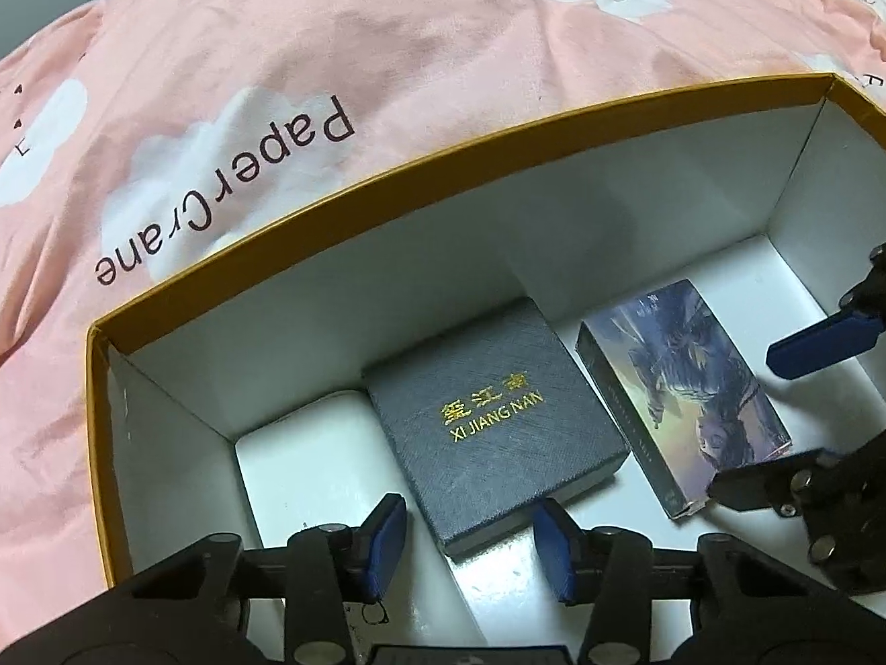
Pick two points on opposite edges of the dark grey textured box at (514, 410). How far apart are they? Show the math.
True size ≈ 7.2 cm
Edge pixels: (403, 469), (583, 375)
Size in pixels = sqrt((583 - 403)^2 + (469 - 375)^2) = 203 px
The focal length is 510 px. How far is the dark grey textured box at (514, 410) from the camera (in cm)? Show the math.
Depth = focal length * true size / size in pixels = 510 * 7.2 / 203 = 18.1 cm
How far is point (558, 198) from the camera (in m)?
0.150
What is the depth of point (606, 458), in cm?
16.7
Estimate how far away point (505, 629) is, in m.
0.173
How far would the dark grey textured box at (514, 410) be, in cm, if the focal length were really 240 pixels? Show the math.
Depth = focal length * true size / size in pixels = 240 * 7.2 / 203 = 8.5 cm
